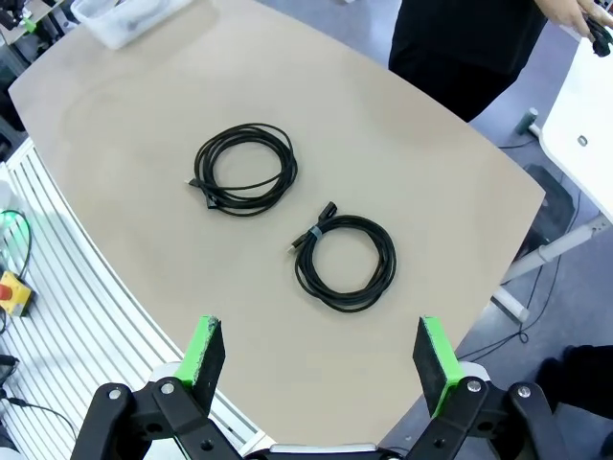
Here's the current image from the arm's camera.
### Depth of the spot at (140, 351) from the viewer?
23.0 in

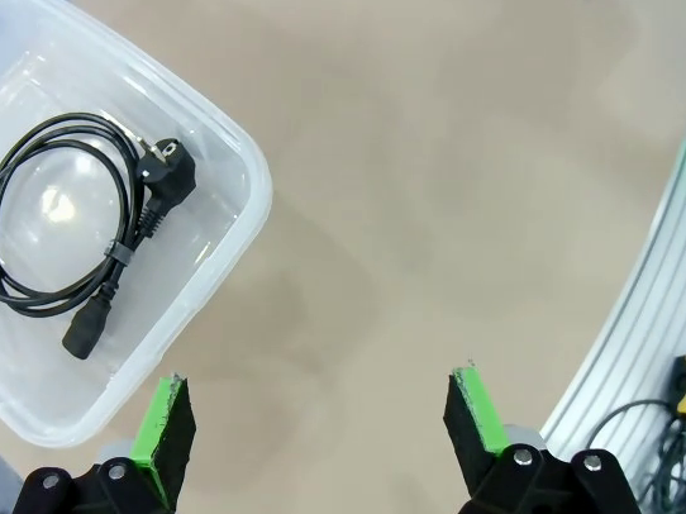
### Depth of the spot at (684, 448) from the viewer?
18.4 in

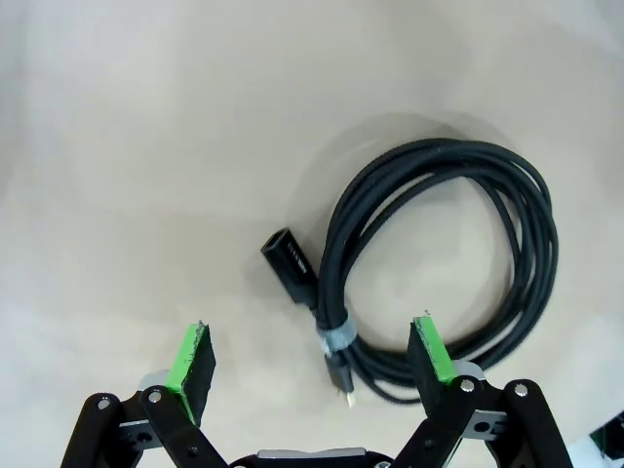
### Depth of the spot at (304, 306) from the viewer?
6.6 in

